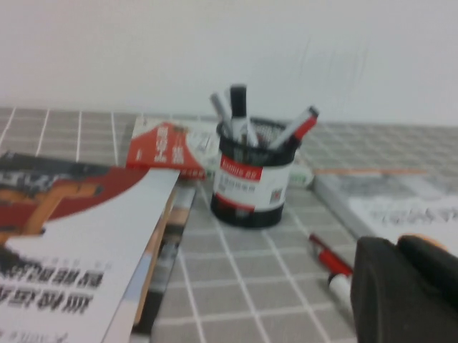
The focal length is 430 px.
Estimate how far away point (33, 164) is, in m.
0.521
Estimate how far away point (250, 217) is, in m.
0.460
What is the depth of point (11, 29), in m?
0.654
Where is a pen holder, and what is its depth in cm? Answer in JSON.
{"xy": [252, 175], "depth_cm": 43.9}
